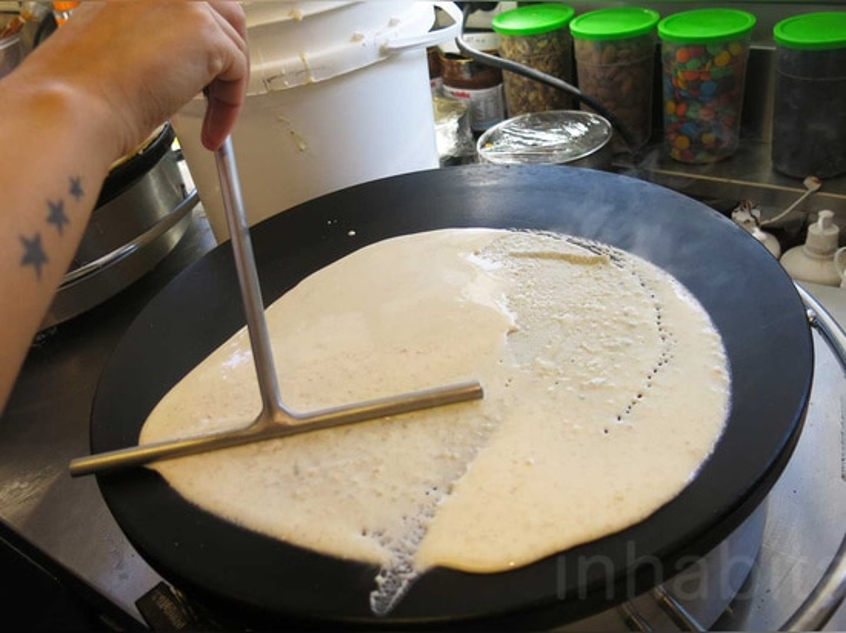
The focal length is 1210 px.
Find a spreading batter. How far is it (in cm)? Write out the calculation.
Location: (483, 460)
Endpoints: (142, 441), (723, 363)
Apparent size = sqrt((723 - 142)^2 + (441 - 363)^2) = 586 px
Real size: about 35.8 cm
Depth = focal length * real size / apparent size = 1210 * 35.8 / 586 = 73.9 cm
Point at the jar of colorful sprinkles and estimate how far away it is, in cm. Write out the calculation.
Location: (703, 82)
Endpoints: (697, 162), (709, 9)
Apparent size = sqrt((709 - 697)^2 + (162 - 9)^2) = 153 px
Real size: about 13.5 cm
Depth = focal length * real size / apparent size = 1210 * 13.5 / 153 = 106.8 cm
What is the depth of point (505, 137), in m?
1.139
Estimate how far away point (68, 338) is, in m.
1.094
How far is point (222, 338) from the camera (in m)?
0.845
